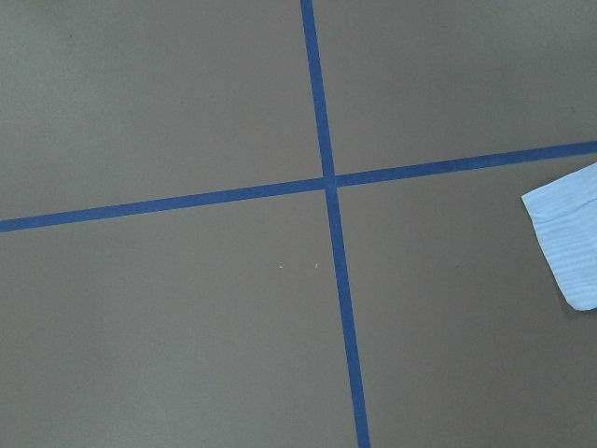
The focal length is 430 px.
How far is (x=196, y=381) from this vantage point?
36.4cm

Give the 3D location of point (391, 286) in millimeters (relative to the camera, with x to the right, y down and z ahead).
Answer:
(76, 49, 357)

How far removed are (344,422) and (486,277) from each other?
0.542 ft

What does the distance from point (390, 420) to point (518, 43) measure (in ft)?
1.070

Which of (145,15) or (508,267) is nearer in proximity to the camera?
(508,267)

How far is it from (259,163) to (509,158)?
0.673ft

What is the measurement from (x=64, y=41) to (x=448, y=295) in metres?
0.394

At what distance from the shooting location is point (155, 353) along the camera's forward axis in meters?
0.367

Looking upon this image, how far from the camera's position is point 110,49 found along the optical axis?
377mm

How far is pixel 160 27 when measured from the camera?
37.5 cm

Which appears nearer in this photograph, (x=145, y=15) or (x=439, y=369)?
(x=439, y=369)

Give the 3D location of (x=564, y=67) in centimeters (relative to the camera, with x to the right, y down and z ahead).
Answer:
(21.7, -13.0, 35.3)

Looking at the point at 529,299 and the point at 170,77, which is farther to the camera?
the point at 170,77

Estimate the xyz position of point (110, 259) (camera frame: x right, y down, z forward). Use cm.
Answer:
(-16.1, 2.8, 37.1)

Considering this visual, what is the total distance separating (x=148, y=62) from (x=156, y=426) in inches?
12.22

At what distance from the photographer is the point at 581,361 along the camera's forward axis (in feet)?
1.133

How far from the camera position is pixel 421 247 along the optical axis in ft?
1.167

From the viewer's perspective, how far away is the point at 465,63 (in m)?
0.358

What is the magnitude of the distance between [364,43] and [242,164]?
144 millimetres

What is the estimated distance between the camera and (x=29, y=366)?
0.373 meters

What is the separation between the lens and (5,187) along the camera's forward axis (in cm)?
37.9
